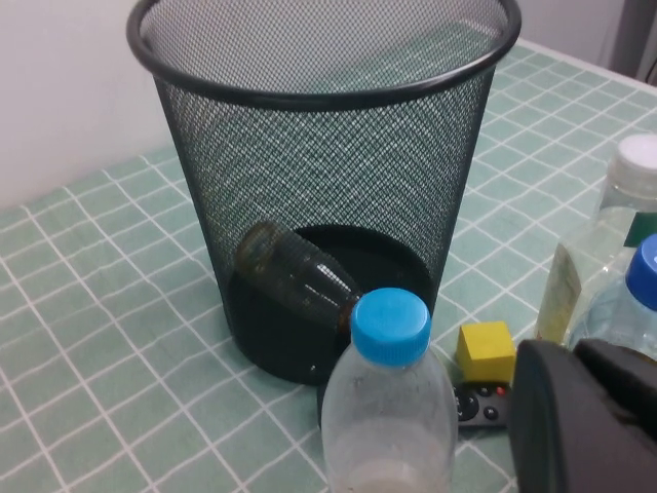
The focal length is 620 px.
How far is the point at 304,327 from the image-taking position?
0.450 metres

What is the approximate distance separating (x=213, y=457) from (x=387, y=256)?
19.3cm

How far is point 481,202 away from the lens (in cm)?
65.2

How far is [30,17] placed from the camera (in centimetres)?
59.6

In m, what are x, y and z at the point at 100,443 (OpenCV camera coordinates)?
(-0.165, 0.139, 0.461)

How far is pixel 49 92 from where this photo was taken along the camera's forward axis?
0.648 meters

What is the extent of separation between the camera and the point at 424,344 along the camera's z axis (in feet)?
0.799

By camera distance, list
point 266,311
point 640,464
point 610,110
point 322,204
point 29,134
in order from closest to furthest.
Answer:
point 640,464 < point 322,204 < point 266,311 < point 29,134 < point 610,110

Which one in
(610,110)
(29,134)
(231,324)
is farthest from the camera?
(610,110)

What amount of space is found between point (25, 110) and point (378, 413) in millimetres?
548

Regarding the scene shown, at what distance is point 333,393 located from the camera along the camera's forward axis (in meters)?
0.271

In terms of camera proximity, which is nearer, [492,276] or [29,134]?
[492,276]

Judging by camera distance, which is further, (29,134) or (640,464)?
(29,134)

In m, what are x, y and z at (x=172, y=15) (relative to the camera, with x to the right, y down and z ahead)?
(-0.099, -0.157, 0.409)

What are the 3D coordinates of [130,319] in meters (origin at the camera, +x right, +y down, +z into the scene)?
(-0.171, 0.057, 0.551)

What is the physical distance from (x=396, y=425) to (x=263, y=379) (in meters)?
0.247

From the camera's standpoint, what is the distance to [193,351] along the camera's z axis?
0.519m

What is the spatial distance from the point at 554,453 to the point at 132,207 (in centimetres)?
65.0

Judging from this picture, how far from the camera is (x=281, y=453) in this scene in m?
0.446

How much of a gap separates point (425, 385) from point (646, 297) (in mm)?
113

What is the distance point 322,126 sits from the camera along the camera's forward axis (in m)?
0.312

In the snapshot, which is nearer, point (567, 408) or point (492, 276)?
point (567, 408)

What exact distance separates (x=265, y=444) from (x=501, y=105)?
55.1cm
